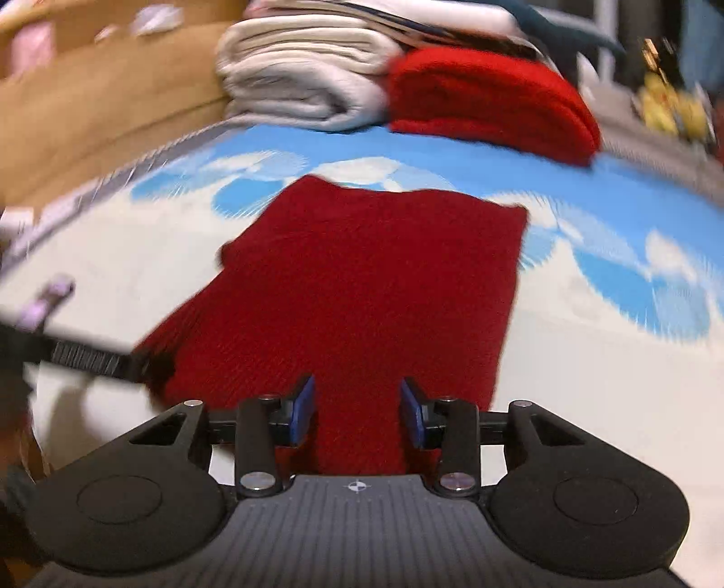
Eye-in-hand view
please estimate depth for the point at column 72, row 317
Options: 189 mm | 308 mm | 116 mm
308 mm
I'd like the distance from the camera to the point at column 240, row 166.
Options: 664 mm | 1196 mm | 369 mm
664 mm
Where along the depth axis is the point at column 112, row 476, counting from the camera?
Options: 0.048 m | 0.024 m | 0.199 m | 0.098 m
0.048 m
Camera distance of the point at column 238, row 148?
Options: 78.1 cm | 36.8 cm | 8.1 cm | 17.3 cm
78.1 cm
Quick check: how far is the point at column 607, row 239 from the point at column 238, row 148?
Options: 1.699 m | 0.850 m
0.850 m
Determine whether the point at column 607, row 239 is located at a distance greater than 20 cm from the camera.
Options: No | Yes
Yes
